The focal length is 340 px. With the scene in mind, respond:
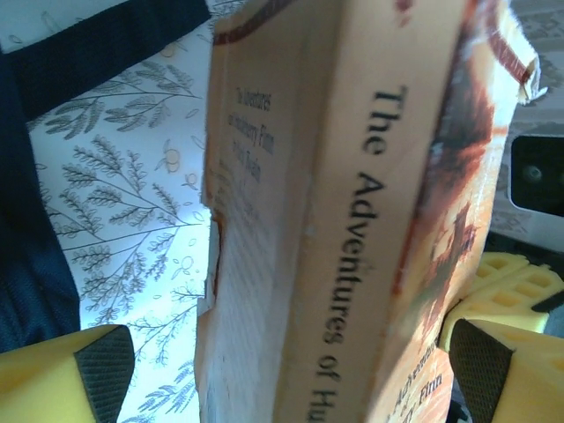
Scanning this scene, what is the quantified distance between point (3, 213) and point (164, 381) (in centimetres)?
14.5

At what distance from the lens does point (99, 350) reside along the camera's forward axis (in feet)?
0.260

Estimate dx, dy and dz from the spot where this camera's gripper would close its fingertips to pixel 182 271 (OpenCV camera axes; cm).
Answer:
(-6.8, 0.4, 12.9)

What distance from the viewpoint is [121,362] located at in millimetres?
89

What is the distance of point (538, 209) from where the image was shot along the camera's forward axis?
0.180 metres

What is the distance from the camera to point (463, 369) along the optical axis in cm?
8.8

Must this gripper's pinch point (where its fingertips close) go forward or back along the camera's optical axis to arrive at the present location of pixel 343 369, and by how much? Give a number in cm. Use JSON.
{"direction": "back", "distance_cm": 2.6}

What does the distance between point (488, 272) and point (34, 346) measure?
0.172m

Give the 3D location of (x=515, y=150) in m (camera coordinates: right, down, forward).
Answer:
(0.122, -0.033, 0.180)

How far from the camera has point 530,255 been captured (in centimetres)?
17.6

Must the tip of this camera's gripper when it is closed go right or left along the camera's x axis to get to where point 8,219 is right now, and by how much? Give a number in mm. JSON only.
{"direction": "left", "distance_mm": 113}

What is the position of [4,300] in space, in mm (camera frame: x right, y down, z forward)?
(-115, 36, 139)

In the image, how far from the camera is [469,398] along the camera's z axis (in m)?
0.085

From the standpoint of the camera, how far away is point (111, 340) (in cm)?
8.4

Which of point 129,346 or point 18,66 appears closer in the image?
point 129,346

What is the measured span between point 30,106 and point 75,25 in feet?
0.132

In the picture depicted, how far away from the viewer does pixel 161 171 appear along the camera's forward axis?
19.8 centimetres

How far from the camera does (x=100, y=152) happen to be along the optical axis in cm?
16.8

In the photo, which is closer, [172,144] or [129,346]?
[129,346]

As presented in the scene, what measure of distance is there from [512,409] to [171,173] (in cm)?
18.7

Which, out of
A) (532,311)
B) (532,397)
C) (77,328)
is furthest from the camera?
(77,328)

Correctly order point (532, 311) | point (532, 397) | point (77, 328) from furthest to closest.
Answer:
point (77, 328) → point (532, 311) → point (532, 397)

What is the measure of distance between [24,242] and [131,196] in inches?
2.16

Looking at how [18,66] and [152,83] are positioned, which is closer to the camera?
[18,66]

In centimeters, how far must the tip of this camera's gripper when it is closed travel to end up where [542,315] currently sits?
10.1

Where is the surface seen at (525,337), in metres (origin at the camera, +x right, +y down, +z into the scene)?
(0.054, 0.028, 0.076)

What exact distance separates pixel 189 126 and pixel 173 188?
1.53 inches
